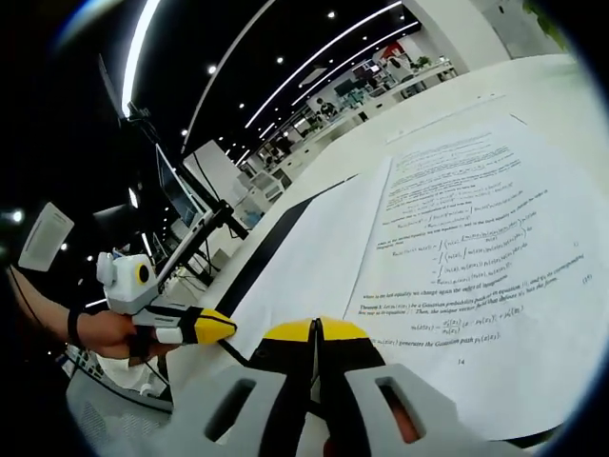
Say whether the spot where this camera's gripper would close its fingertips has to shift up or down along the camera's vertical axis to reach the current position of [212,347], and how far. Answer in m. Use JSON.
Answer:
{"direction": "down", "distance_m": 0.094}

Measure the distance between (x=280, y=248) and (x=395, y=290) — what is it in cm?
22.6

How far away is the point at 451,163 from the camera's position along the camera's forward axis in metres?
0.152

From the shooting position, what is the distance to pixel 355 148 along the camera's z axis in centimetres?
52.9

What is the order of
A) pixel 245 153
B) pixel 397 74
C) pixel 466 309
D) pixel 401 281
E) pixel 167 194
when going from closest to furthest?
1. pixel 466 309
2. pixel 401 281
3. pixel 167 194
4. pixel 397 74
5. pixel 245 153

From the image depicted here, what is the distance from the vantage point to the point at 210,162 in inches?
163.98

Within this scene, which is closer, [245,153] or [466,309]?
[466,309]

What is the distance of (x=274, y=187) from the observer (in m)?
3.220

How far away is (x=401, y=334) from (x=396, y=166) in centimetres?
21.1

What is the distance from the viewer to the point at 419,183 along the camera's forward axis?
0.168 m

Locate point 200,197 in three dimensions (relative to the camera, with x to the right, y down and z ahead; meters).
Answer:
(-0.371, -0.118, 0.590)

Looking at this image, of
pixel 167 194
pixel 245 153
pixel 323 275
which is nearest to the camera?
pixel 323 275

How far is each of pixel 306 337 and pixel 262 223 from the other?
1.743 feet

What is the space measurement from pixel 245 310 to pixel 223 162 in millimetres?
4943

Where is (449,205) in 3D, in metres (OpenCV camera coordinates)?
(0.100, -0.020, 0.121)

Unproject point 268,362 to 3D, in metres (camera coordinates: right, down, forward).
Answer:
(-0.016, 0.049, 0.063)

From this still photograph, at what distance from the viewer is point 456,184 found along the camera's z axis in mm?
129

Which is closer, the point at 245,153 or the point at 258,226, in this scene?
the point at 258,226

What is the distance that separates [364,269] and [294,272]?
0.095 metres

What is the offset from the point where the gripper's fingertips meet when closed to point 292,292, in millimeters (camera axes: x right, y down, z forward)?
(-22, -5, 59)

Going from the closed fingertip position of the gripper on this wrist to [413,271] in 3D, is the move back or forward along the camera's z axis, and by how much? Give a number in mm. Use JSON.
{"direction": "back", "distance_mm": 19}

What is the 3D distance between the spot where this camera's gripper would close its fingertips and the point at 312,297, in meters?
0.034

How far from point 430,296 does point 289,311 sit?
11.7cm

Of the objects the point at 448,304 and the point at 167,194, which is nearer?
the point at 448,304

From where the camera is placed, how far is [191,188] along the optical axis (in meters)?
0.560

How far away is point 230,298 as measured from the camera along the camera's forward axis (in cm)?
30.4

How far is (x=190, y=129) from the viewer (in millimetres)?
3094
